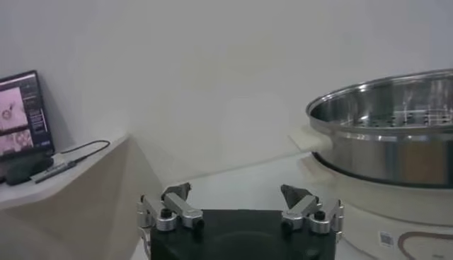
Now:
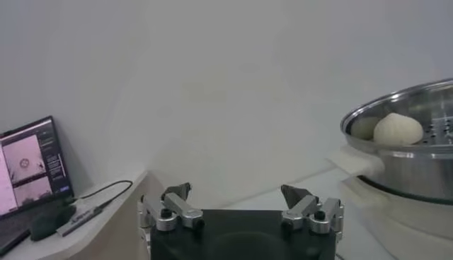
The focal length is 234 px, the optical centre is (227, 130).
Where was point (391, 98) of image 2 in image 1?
[359, 88]
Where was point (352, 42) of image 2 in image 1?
[339, 30]
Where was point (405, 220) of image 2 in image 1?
[345, 195]
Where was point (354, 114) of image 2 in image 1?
[322, 99]
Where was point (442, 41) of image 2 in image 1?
[424, 39]
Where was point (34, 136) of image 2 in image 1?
[17, 89]
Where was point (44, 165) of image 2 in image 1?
[27, 118]
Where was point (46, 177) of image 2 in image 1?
[28, 130]
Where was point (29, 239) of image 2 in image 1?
[5, 183]
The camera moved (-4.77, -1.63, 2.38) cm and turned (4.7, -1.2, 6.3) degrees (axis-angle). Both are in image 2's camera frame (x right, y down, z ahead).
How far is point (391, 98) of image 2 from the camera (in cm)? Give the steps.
Same point in image 1: (359, 88)
Lens distortion: small
Corrected for the turn = (359, 88) rotated by (-4.7, 1.2, -6.3) degrees = (359, 93)
Parallax in x = 359 − 391 = -32 px
Pixels from centre = 359 − 227 = 132 px
Depth = (focal length × move right − pixels from centre × move ahead) ÷ parallax = (234 × (-4.77) − 132 × 2.38) ÷ (-32) = (-1116.18 − 314.16) ÷ (-32) = -1430.34 ÷ (-32) = 44.7 cm
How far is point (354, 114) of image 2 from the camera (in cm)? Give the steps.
Same point in image 1: (322, 99)
Lens distortion: small
Corrected for the turn = (322, 99) rotated by (-4.7, 1.2, -6.3) degrees = (324, 108)
Parallax in x = 324 − 354 = -30 px
Pixels from centre = 324 − 227 = 97 px
Depth = (focal length × move right − pixels from centre × move ahead) ÷ parallax = (234 × (-4.77) − 97 × 2.38) ÷ (-30) = (-1116.18 − 230.86) ÷ (-30) = -1347.04 ÷ (-30) = 44.9 cm
